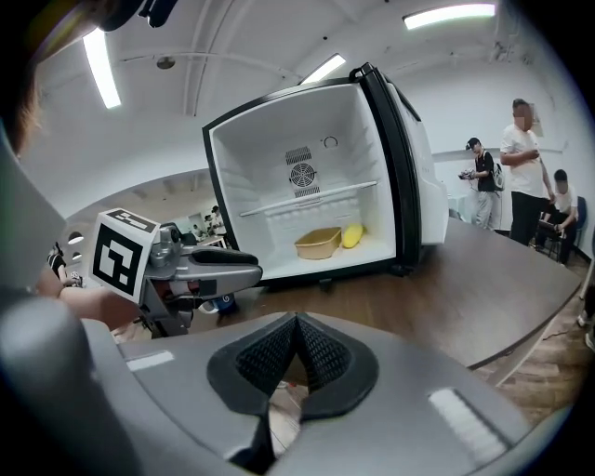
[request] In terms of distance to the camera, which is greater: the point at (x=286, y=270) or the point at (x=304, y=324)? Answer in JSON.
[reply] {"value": "point at (x=286, y=270)"}
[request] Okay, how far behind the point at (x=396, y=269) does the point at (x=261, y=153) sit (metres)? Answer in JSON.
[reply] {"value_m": 0.164}
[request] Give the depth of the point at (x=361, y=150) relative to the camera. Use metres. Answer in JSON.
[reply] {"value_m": 0.330}
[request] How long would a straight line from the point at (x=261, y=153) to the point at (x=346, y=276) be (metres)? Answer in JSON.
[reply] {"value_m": 0.501}
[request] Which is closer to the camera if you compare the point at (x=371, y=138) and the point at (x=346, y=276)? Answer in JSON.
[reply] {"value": "point at (x=371, y=138)"}
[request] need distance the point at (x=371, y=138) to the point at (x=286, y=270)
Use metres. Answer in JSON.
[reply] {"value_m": 0.388}
